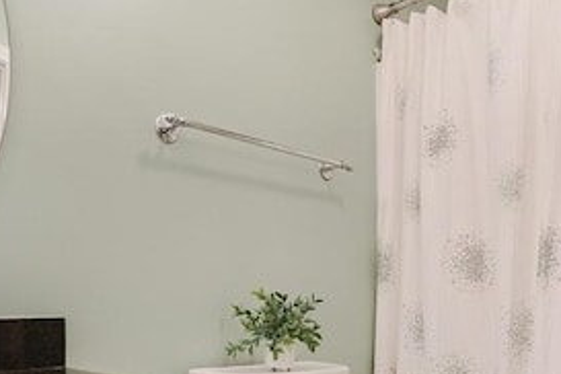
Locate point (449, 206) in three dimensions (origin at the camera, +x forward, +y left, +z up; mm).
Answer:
(1861, -508, -71)

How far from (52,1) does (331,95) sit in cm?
96

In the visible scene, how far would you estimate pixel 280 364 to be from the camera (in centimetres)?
141

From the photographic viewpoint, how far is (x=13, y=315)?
1064 mm

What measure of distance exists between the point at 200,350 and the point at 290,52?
924 mm

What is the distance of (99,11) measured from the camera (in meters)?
1.33

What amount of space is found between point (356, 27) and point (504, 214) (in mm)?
805

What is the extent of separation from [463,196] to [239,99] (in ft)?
2.41

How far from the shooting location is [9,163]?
1120 millimetres

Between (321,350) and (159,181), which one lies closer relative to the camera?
(159,181)

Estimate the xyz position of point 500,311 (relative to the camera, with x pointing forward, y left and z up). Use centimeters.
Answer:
(170, -62, -36)

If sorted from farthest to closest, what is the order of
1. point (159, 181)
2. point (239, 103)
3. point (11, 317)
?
point (239, 103), point (159, 181), point (11, 317)

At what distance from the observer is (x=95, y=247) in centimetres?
123

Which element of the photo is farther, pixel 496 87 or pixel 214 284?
pixel 496 87

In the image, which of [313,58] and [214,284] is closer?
[214,284]

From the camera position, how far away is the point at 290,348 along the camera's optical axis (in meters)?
1.40

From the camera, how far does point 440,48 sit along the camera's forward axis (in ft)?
6.51

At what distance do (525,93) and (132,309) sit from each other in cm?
124

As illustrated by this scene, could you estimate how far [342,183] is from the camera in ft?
6.38

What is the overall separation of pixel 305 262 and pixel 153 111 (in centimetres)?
64

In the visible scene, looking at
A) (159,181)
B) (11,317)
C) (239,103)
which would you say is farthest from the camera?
(239,103)

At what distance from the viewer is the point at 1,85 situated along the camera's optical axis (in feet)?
3.68

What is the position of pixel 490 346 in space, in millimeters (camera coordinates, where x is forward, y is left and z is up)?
(1705, -602, -467)
